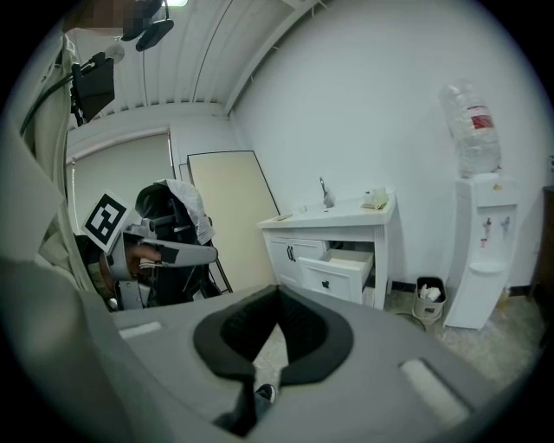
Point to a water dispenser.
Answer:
(482,252)

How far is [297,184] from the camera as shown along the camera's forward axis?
52.60 inches

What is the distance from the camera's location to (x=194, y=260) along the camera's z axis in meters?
0.16

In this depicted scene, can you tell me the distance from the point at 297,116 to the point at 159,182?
1252 mm

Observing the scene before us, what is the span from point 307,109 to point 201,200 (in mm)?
1166

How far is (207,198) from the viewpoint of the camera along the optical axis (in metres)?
1.27

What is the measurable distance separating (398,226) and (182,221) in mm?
1261

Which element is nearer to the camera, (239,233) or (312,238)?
(312,238)

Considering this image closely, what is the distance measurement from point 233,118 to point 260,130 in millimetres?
878

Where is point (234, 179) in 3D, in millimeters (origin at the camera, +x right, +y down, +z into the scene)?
(-531, -486, 1479)

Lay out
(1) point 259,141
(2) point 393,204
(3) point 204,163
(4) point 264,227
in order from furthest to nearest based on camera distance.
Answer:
(1) point 259,141 → (3) point 204,163 → (4) point 264,227 → (2) point 393,204

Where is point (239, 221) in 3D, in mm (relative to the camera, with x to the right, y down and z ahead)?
(-429, 19, 1390)

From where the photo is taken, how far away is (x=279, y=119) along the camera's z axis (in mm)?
1228

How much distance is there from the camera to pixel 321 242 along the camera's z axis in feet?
2.43

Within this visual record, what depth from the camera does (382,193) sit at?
0.68m

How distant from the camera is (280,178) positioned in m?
1.50

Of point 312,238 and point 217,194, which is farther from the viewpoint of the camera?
point 217,194

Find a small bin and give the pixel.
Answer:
(428, 299)

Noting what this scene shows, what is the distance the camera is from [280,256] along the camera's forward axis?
3.666 ft
